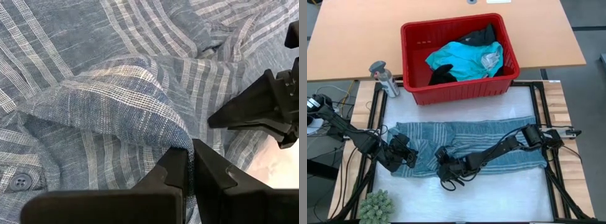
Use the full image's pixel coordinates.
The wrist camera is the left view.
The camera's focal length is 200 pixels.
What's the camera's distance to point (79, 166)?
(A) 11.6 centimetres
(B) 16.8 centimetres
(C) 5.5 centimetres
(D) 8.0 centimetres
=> (B) 16.8 centimetres
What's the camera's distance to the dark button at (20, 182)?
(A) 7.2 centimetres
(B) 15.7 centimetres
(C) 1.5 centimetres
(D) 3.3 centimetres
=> (B) 15.7 centimetres
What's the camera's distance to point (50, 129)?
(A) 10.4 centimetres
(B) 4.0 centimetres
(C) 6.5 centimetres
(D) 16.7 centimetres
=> (D) 16.7 centimetres
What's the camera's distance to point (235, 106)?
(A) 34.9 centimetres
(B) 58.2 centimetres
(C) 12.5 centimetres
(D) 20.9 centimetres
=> (D) 20.9 centimetres
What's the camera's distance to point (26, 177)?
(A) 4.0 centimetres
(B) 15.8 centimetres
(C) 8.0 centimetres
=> (B) 15.8 centimetres
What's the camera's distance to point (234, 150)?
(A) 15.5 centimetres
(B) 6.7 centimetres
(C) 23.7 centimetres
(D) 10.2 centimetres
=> (C) 23.7 centimetres
